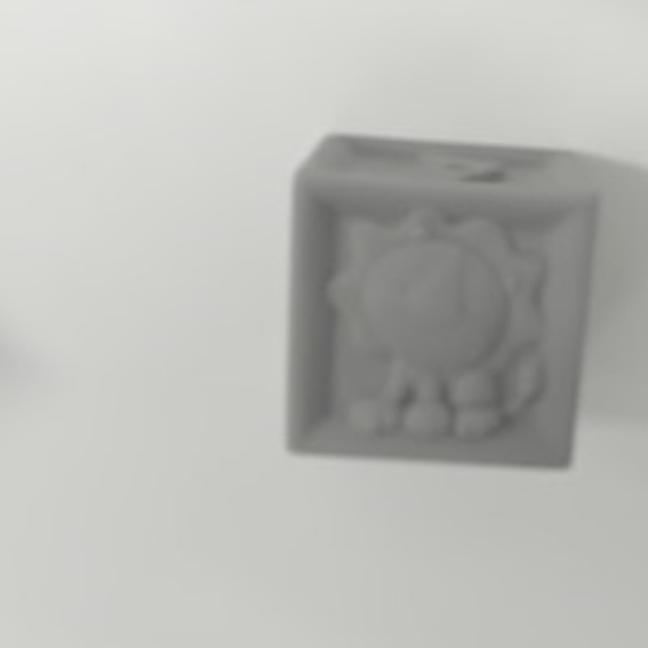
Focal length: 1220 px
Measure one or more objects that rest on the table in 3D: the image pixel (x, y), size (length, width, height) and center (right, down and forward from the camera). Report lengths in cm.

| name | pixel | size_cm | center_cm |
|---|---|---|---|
| gray cube block | [441, 291] | [5.3, 5.3, 5.3] | [2.4, -0.7, 24.6] |

